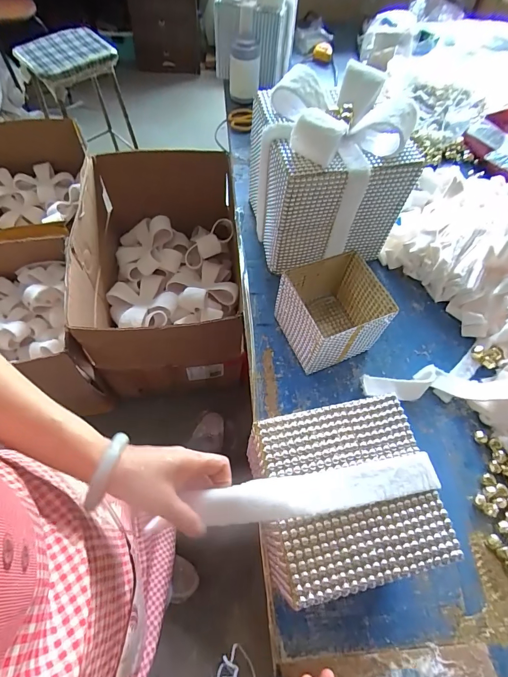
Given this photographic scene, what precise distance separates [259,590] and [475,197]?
4.525ft

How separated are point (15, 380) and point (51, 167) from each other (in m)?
1.848

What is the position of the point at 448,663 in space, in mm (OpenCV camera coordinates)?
(286, 478, 532)

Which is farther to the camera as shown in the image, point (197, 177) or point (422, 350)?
point (197, 177)

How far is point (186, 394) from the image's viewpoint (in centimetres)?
138.9

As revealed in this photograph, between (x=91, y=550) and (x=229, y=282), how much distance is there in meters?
1.187

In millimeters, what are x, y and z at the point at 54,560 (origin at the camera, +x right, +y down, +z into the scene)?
(-163, 181, 295)

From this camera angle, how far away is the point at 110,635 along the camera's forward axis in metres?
0.337

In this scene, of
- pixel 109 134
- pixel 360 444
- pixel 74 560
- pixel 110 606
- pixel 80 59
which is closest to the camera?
pixel 74 560

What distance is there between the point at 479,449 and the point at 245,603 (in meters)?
0.907

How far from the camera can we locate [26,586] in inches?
8.27

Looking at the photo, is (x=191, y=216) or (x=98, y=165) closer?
(x=98, y=165)

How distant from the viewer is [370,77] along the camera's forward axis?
30.56 inches

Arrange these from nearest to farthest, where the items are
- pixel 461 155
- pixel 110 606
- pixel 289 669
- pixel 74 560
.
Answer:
pixel 74 560
pixel 110 606
pixel 289 669
pixel 461 155

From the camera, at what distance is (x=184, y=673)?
1075 mm

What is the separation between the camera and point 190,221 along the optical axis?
1627 millimetres

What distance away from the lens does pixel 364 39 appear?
1833 mm

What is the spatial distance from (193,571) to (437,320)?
3.451 feet

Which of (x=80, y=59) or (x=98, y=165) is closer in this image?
(x=98, y=165)

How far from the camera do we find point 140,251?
59.99 inches

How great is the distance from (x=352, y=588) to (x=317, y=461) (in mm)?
135

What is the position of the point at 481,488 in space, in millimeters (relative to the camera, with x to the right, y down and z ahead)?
(420, 277, 666)

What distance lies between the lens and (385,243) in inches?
36.65
